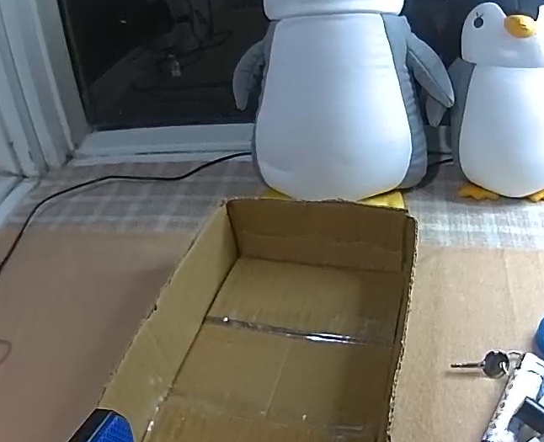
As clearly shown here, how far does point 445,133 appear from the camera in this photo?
577 millimetres

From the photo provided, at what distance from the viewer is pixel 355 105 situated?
462 millimetres

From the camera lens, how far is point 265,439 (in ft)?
1.045

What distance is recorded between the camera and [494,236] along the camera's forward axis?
0.463 meters

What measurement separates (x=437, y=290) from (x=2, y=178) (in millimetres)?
579

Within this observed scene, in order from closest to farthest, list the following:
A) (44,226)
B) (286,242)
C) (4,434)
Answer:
(4,434), (286,242), (44,226)

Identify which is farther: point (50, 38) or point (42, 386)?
point (50, 38)

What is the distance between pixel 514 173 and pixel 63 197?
1.733 feet

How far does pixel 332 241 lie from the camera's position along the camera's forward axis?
43.7 cm

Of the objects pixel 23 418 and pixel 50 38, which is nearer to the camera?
pixel 23 418

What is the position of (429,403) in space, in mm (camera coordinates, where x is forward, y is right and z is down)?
(328, 106, 126)

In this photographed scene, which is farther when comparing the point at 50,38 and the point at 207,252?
the point at 50,38

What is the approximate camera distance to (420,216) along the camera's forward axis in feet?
1.646

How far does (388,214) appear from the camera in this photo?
406 millimetres

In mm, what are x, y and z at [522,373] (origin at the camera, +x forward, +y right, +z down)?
(319, 173, 106)

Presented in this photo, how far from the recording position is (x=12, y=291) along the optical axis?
48.5 centimetres

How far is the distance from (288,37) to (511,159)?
0.805 ft

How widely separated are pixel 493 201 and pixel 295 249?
0.222 m

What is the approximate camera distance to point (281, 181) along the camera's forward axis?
0.523m

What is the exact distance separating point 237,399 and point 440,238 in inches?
9.72

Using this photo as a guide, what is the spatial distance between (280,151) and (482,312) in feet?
0.805

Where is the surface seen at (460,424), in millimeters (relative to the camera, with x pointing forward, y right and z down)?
(310, 123, 136)

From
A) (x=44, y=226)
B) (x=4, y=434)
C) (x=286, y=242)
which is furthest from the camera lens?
(x=44, y=226)
